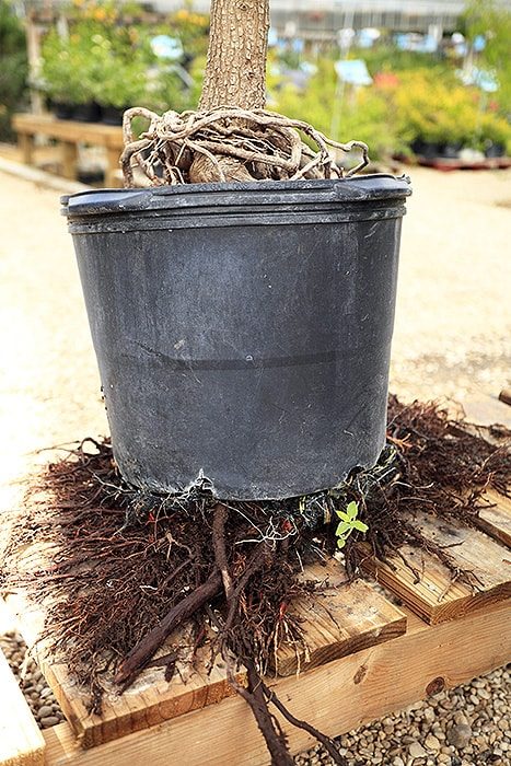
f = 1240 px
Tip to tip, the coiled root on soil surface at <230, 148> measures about 0.31 m.
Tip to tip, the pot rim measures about 0.40 m.
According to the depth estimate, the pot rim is 1.41 m from the camera.
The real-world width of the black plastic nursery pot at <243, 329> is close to 0.38 m.
